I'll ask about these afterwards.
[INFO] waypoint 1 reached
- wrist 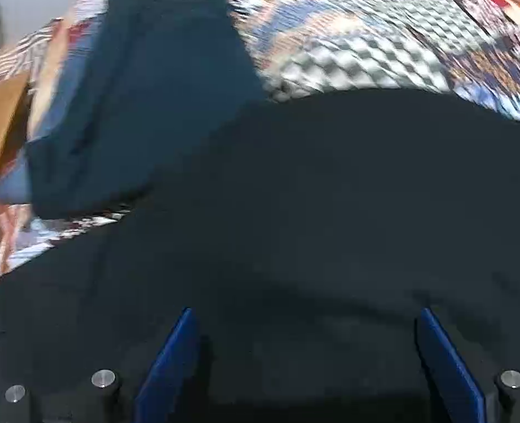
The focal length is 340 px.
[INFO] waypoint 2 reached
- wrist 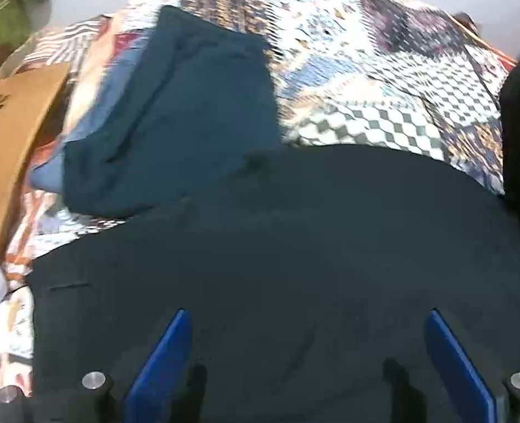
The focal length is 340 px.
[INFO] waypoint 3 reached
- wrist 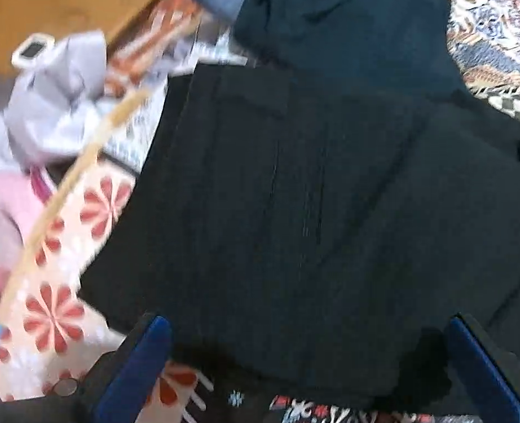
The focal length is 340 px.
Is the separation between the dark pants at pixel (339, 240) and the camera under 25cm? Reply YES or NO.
YES
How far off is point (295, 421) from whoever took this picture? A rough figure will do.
around 12cm
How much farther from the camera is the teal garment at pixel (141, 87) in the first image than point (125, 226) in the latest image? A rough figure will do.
16cm
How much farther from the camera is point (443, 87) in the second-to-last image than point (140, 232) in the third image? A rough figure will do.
31cm
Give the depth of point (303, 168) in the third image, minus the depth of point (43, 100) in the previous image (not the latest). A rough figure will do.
-31cm
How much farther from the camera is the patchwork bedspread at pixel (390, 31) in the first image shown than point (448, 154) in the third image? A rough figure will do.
10cm
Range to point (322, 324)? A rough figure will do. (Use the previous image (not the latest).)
around 17cm
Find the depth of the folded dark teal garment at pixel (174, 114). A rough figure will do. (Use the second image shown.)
around 39cm
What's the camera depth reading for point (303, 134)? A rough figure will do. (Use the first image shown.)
around 19cm
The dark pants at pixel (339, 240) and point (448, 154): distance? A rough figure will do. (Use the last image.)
around 10cm
